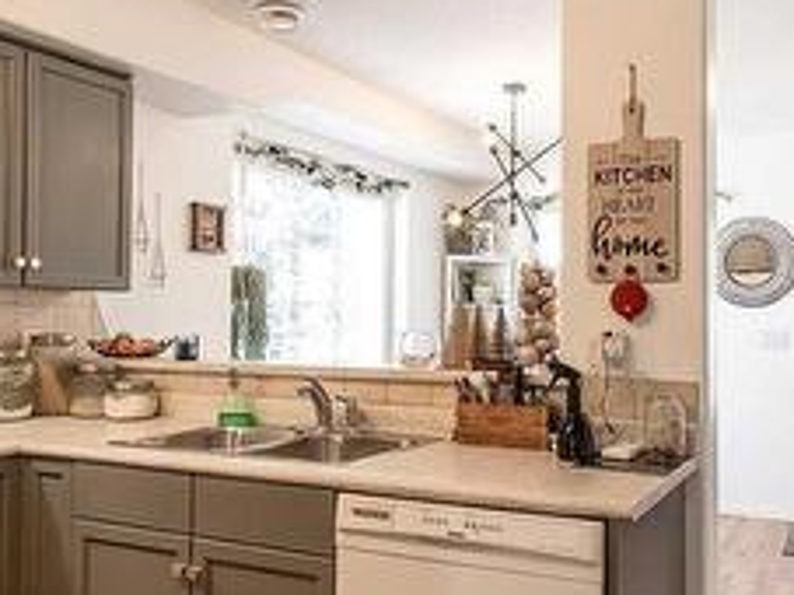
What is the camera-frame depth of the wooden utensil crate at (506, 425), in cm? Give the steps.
Edges: (454, 422), (549, 429)
Real size across the line of sight ≈ 25.6 cm
Apparent size = √((549 − 454)² + (429 − 422)²) = 95 px
Focal length ≈ 830 px
Distance from the camera = focal length × real size / apparent size = 830 × 25.6 / 95 = 223.7 cm
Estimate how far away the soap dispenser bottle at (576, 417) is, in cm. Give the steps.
Edges: (554, 354), (581, 466)
Real size across the line of sight ≈ 27.4 cm
Apparent size = √((581 − 554)² + (466 − 354)²) = 115 px
Distance from the camera = focal length × real size / apparent size = 830 × 27.4 / 115 = 197.8 cm
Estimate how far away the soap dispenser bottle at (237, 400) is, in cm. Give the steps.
Edges: (230, 368), (250, 428)
Real size across the line of sight ≈ 20.8 cm
Apparent size = √((250 − 230)² + (428 − 368)²) = 63 px
Distance from the camera = focal length × real size / apparent size = 830 × 20.8 / 63 = 274.0 cm
